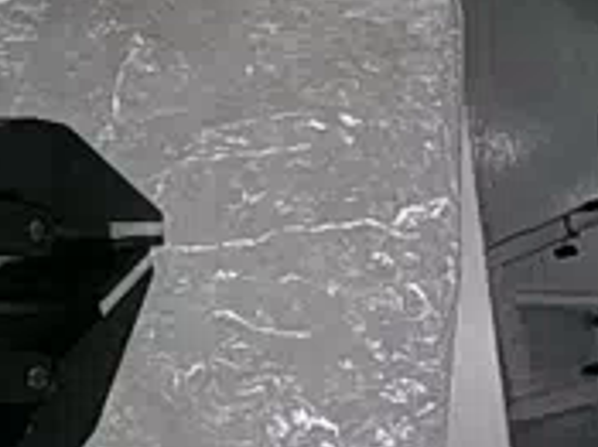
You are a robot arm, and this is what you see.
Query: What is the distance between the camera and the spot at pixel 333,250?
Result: 445 millimeters
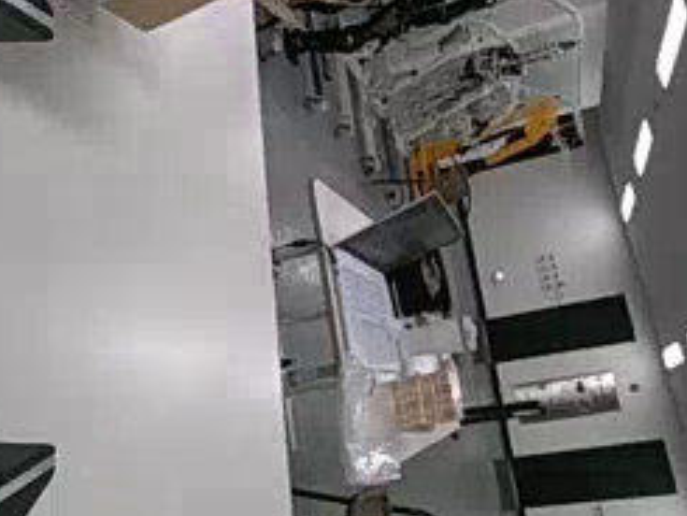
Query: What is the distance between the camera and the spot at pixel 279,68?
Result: 3383 millimeters
